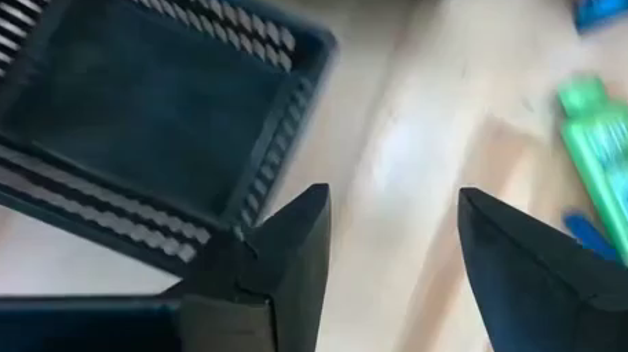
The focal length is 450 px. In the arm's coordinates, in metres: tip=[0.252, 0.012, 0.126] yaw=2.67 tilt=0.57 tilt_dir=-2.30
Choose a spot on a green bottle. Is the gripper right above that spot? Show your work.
Green bottle: pixel (613, 158)
Spot straight below the gripper: (337, 212)
Error right in the image ~ 0.139 m
Error up in the image ~ 0.027 m
Image right, in the arm's axes = (cos(yaw), sin(yaw)) = (cos(2.67), sin(2.67)) = (-0.891, 0.454)
Image up, in the arm's axes = (-sin(yaw), cos(yaw)) = (-0.454, -0.891)
Move = error right * image right + error up * image up = 0.139 * (-0.891, 0.454) + 0.027 * (-0.454, -0.891) = (-0.136, 0.039) m
New position = tip + move = (0.252, 0.012) + (-0.136, 0.039) = (0.116, 0.051) m
Length of the move = sqrt((-0.136)**2 + 0.039**2) = 0.141 m
Lined up (within 0.02 m)? 0.141 >= 0.02, so no
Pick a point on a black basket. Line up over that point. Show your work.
Black basket: pixel (113, 81)
Spot straight below the gripper: (337, 212)
Error right in the image ~ -0.112 m
Error up in the image ~ 0.063 m
Image right, in the arm's axes = (cos(yaw), sin(yaw)) = (cos(2.67), sin(2.67)) = (-0.891, 0.454)
Image up, in the arm's axes = (-sin(yaw), cos(yaw)) = (-0.454, -0.891)
Move = error right * image right + error up * image up = -0.112 * (-0.891, 0.454) + 0.063 * (-0.454, -0.891) = (0.071, -0.107) m
New position = tip + move = (0.252, 0.012) + (0.071, -0.107) = (0.323, -0.095) m
Length of the move = sqrt(0.071**2 + (-0.107)**2) = 0.128 m
Lined up already (within 0.02 m)? 0.128 >= 0.02, so no
